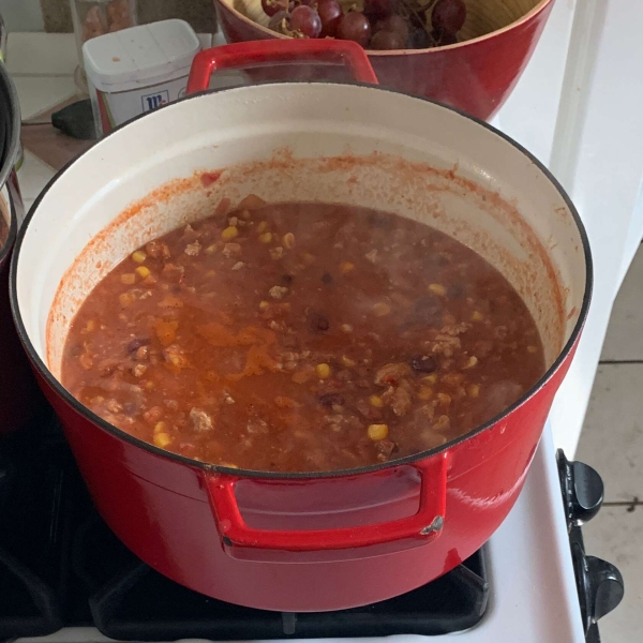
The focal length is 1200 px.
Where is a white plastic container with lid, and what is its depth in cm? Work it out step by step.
Location: (137, 70)
Endpoints: (92, 103), (193, 30)
Span in the image = √((193 - 92)² + (103 - 30)²) = 125 px
Real span ≈ 7.2 cm
Depth = focal length × real span / span in the image = 1200 × 7.2 / 125 = 69.1 cm
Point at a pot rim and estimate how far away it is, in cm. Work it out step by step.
Location: (301, 475)
Endpoints: (27, 346), (588, 290)
Span in the image = √((588 - 27)² + (346 - 290)²) = 564 px
Real span ≈ 22.2 cm
Depth = focal length × real span / span in the image = 1200 × 22.2 / 564 = 47.2 cm
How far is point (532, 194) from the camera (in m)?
0.58
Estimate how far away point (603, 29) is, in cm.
73.6
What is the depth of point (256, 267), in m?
0.65
